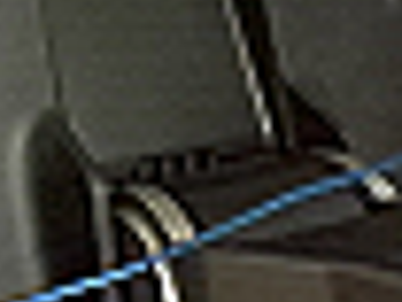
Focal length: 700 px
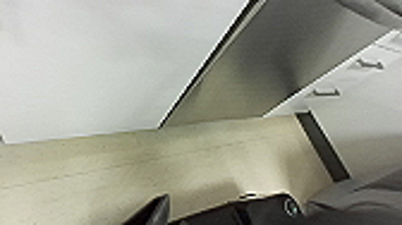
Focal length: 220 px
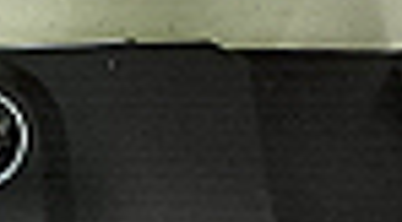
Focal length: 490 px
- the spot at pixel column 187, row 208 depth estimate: 28.5 cm
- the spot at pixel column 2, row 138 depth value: 24.0 cm
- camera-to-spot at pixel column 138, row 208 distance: 27.4 cm
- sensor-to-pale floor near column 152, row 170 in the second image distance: 86.6 cm
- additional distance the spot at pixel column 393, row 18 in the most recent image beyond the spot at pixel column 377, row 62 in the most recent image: 34.8 cm
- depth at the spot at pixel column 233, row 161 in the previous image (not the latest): 108.8 cm
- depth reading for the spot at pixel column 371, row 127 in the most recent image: 41.3 cm
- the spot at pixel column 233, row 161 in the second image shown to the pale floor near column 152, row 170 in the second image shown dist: 42.1 cm
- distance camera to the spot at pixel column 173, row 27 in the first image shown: 56.4 cm
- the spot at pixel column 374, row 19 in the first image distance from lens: 63.5 cm
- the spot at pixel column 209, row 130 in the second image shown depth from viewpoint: 111.6 cm
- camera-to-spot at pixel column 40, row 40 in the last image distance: 55.0 cm
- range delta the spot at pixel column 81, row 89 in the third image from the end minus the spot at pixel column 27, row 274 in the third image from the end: 7.2 cm
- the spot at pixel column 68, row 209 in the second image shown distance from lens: 68.8 cm
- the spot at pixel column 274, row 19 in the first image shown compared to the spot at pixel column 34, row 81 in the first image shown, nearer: The spot at pixel column 34, row 81 in the first image shown
